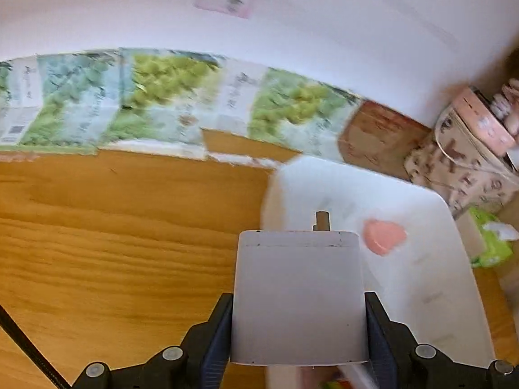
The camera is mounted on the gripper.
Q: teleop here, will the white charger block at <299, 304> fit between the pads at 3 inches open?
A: yep
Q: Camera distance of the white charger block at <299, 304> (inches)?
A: 3.8 inches
